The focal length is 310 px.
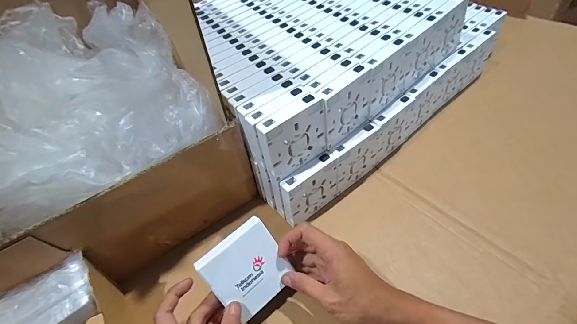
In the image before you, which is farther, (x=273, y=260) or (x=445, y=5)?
(x=445, y=5)

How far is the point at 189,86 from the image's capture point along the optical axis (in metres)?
0.385

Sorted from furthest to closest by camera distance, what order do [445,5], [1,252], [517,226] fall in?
1. [445,5]
2. [517,226]
3. [1,252]

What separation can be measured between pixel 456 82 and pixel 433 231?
0.303 metres

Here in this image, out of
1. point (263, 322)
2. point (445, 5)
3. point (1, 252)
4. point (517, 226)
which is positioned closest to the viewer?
point (1, 252)

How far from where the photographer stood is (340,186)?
470 millimetres

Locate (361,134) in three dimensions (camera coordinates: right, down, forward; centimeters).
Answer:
(10.4, -3.9, 44.6)

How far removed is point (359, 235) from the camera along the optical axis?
0.435 meters

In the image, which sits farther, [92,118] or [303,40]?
[303,40]

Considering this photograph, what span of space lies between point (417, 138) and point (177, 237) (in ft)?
1.374

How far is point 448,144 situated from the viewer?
52.6cm

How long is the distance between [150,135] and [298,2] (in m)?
0.365

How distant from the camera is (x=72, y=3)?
1.509ft

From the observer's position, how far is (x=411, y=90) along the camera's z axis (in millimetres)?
505

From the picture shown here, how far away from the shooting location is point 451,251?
16.10 inches

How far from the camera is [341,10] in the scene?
20.56 inches

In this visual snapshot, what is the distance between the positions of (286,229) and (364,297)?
0.564 ft

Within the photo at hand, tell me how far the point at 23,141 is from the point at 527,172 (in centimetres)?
67.9

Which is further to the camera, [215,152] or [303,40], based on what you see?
[303,40]

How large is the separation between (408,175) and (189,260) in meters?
0.353

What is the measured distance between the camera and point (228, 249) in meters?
0.345

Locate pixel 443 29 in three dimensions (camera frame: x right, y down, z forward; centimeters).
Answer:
(24.6, -21.0, 49.7)

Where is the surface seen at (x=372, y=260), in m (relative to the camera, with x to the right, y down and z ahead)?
(0.111, 0.129, 0.414)
